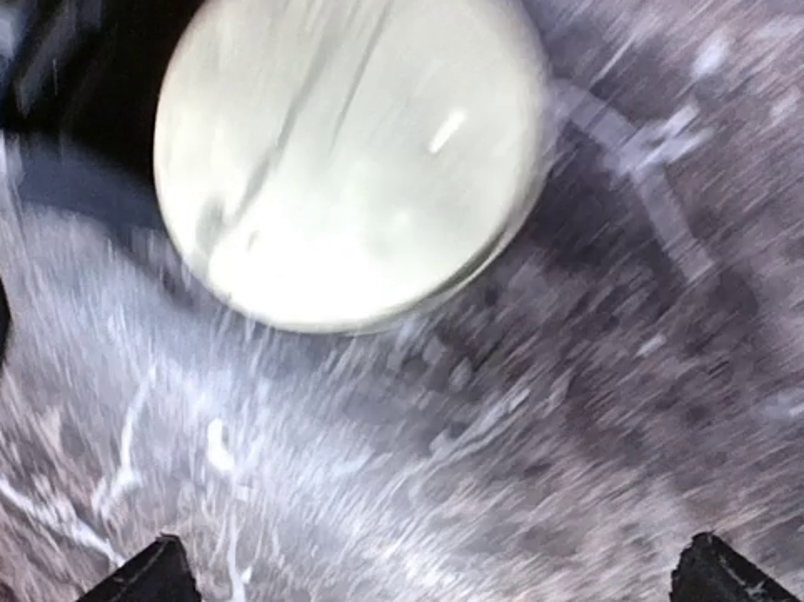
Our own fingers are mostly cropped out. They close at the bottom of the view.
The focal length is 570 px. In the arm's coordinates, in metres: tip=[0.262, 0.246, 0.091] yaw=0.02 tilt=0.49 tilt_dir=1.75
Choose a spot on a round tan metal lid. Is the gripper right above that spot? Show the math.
Round tan metal lid: pixel (354, 92)
Going straight down, the gripper lands at: (457, 459)
Offset right in the picture ~ -0.016 m
Offset up in the picture ~ 0.090 m
Picture right, in the arm's axes = (cos(yaw), sin(yaw)) = (cos(0.02), sin(0.02)) = (1.000, 0.020)
Picture up, in the arm's axes = (-sin(yaw), cos(yaw)) = (-0.020, 1.000)
Move = offset right * picture right + offset up * picture up = -0.016 * (1.000, 0.020) + 0.090 * (-0.020, 1.000) = (-0.018, 0.090) m
Target = tip + move = (0.262, 0.246) + (-0.018, 0.090) = (0.244, 0.336) m
Length of the move = sqrt((-0.018)**2 + 0.090**2) = 0.092 m
Lined up (within 0.02 m)? 0.092 >= 0.02, so no
